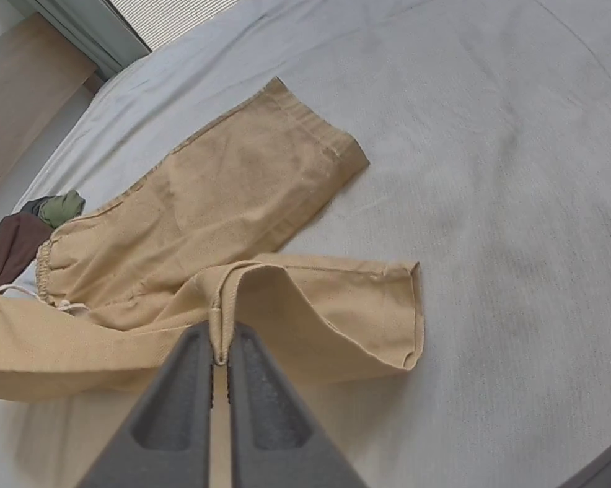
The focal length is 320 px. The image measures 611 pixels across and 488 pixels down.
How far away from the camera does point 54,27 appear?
0.868m

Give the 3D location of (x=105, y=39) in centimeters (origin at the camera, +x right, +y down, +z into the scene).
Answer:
(-79.6, -81.3, 94.8)

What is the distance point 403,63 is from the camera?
32.8cm

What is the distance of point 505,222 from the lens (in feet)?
0.666

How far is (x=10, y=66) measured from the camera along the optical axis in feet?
2.367

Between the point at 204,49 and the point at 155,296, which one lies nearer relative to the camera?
the point at 155,296

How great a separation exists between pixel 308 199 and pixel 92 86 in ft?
4.564

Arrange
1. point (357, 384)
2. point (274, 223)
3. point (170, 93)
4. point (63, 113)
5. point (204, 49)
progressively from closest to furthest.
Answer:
point (357, 384) < point (274, 223) < point (170, 93) < point (204, 49) < point (63, 113)

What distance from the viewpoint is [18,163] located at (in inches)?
31.24

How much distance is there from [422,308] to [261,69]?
0.446 metres

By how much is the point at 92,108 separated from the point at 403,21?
114.5cm

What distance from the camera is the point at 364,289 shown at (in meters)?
0.229

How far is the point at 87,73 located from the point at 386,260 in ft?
4.763

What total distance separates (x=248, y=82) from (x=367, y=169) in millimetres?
310

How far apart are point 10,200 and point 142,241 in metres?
0.873

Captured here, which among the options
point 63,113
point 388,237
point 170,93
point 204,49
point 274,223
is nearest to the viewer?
point 388,237

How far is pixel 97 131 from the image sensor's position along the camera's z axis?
73.0cm

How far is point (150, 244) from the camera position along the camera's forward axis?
347 millimetres

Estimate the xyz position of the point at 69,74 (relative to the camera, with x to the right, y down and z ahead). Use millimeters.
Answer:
(-960, -667, 953)

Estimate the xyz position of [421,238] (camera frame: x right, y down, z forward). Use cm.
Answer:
(8.1, -0.2, 23.0)

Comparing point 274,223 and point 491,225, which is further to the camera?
point 274,223

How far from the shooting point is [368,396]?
0.196 m
